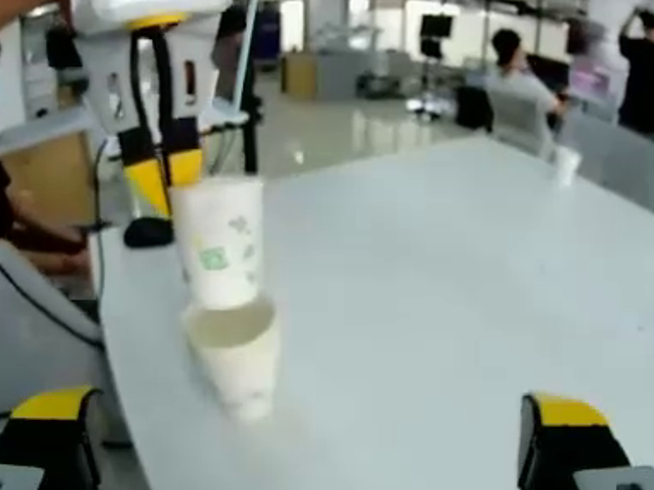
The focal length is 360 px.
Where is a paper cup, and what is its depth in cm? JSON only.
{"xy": [216, 209], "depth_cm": 21.7}
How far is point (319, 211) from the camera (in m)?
0.645
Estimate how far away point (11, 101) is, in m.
3.928
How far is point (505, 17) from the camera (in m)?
4.005
